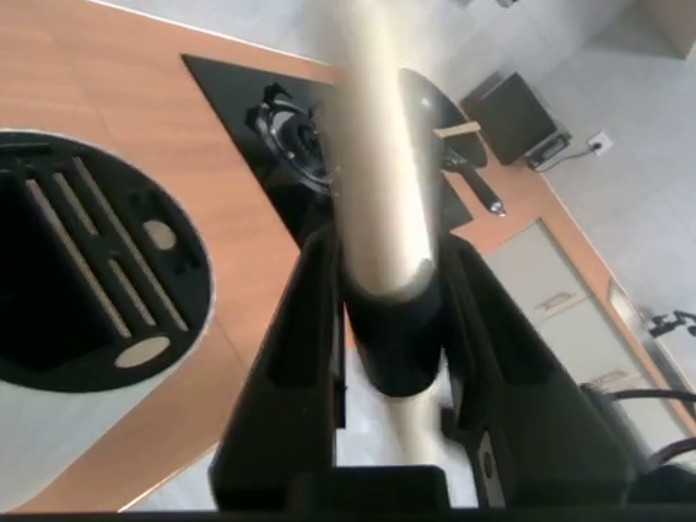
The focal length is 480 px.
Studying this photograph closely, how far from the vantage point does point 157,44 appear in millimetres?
673

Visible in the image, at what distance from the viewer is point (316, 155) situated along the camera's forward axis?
2.692 feet

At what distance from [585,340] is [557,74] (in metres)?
1.140

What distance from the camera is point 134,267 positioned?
22.7 centimetres

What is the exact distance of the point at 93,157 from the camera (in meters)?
0.241

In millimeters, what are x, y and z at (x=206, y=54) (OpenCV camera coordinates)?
(-225, -329, 750)

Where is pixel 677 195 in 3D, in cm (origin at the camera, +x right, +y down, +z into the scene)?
(138.1, -27.6, 192.4)

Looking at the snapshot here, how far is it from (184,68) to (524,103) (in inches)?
55.35

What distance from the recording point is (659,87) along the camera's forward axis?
1.813 meters

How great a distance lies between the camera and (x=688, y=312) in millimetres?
1935

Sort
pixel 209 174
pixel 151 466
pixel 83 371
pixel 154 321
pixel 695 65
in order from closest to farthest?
pixel 83 371, pixel 154 321, pixel 151 466, pixel 209 174, pixel 695 65

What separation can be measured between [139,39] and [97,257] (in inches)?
21.76

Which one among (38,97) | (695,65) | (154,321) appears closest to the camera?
(154,321)

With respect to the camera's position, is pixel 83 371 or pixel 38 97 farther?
pixel 38 97

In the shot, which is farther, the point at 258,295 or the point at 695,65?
the point at 695,65

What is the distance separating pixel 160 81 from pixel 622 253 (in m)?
2.058

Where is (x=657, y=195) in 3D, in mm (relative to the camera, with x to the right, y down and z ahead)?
(1310, -279, 1949)

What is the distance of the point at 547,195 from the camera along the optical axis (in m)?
2.028

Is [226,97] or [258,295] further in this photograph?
[226,97]

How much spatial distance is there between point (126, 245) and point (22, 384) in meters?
0.081

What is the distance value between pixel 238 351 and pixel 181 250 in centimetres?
26.3

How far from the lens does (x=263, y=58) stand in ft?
2.888

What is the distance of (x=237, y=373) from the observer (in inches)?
18.79
